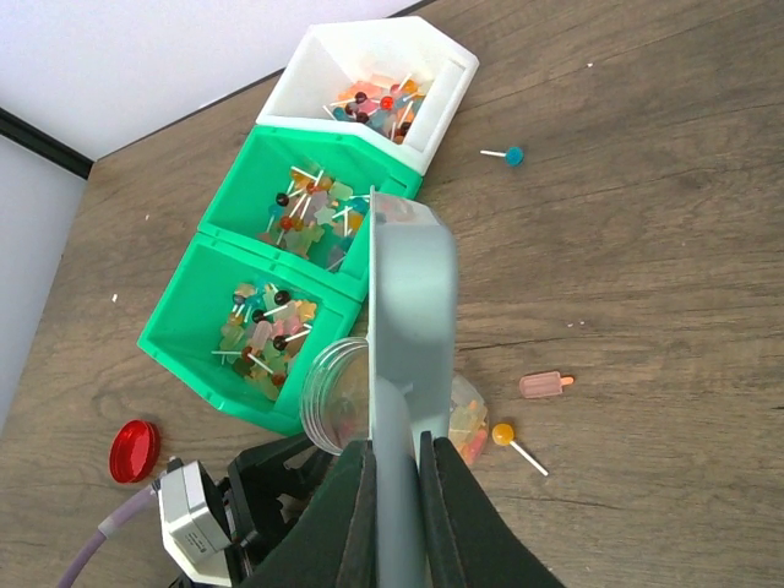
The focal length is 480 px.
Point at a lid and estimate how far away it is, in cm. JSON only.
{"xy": [135, 452], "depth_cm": 51.2}
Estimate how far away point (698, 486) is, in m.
0.263
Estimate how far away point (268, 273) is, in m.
0.392
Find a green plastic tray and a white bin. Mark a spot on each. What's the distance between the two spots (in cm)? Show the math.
Green plastic tray: at (180, 333), depth ≈ 46.0 cm
White bin: at (336, 55), depth ≈ 49.6 cm
Gap in the image plane ≈ 32.2 cm
Depth gap = 49.6 − 46.0 = 3.6 cm
Straight-line distance = √(gap in the image plane² + depth gap²) = √(32.2² + 3.6²) = 32.4 cm
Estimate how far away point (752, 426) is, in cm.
26.1
